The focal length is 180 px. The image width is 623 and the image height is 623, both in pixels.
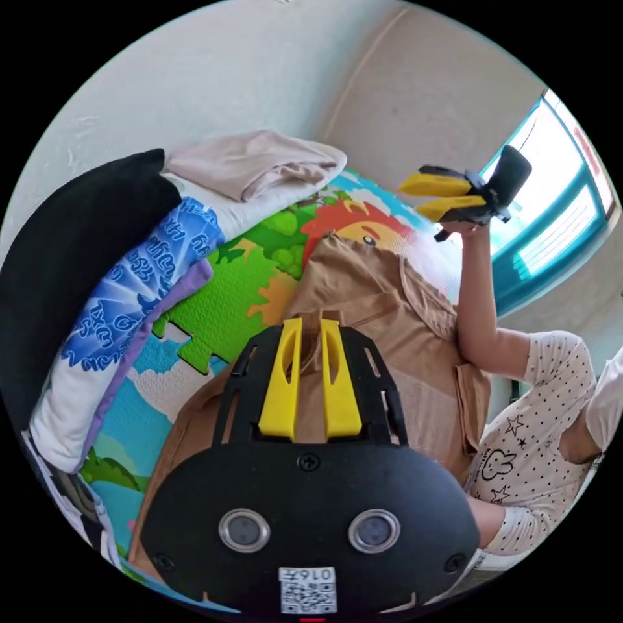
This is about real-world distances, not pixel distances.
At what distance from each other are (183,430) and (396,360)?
0.317 m

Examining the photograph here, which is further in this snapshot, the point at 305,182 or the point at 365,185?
the point at 365,185

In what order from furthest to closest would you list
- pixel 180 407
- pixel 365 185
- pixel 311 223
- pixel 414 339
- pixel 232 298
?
1. pixel 365 185
2. pixel 311 223
3. pixel 414 339
4. pixel 232 298
5. pixel 180 407

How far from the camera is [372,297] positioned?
0.296 m

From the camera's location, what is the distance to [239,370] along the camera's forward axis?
0.266 ft

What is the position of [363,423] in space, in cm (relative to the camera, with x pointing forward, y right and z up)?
(6.2, 1.9, -4.1)

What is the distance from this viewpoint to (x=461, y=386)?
303 mm

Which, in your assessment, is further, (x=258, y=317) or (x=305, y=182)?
(x=305, y=182)

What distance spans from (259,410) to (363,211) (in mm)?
521

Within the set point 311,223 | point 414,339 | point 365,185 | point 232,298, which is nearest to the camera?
point 232,298

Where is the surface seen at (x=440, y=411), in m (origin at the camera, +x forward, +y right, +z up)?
(0.268, 0.239, -0.176)

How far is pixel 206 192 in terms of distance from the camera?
0.245 meters

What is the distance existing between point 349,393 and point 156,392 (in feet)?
0.778

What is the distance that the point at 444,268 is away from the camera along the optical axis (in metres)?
0.450

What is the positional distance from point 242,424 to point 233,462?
0.057 ft

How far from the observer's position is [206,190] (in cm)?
24.8

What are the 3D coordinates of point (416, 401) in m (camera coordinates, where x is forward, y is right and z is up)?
(0.260, 0.175, -0.141)

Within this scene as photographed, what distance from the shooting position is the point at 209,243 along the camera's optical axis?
16.9 cm

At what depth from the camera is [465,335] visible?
0.316 meters

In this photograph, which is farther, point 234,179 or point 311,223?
point 311,223

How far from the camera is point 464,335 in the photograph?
31.9 centimetres

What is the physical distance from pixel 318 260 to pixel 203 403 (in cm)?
27.3

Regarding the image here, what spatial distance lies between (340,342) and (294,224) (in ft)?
1.065
